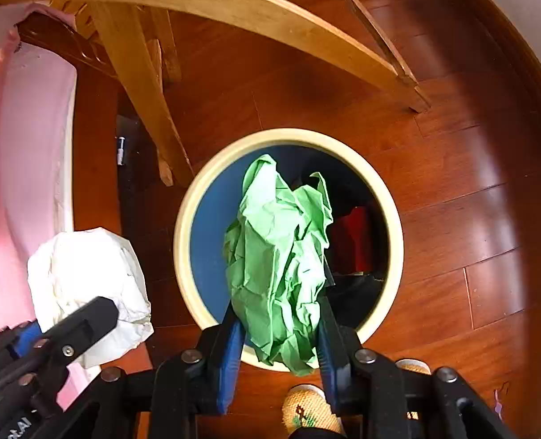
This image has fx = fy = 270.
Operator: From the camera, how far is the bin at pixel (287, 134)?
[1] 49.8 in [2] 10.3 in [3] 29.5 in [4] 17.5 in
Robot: 2
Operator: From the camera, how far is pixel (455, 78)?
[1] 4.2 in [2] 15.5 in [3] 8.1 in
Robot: 2
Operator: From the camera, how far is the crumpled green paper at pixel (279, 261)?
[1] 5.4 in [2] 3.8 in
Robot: 2
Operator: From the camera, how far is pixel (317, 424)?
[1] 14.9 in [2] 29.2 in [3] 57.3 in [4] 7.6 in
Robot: 1
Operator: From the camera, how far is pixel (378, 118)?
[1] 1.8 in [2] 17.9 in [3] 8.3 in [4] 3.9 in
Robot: 2
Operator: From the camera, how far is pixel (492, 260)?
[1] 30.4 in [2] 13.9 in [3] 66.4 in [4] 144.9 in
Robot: 2
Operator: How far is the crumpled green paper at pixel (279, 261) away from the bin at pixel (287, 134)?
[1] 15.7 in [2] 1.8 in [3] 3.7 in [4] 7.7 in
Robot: 4
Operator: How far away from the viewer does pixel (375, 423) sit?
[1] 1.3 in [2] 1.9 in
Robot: 2
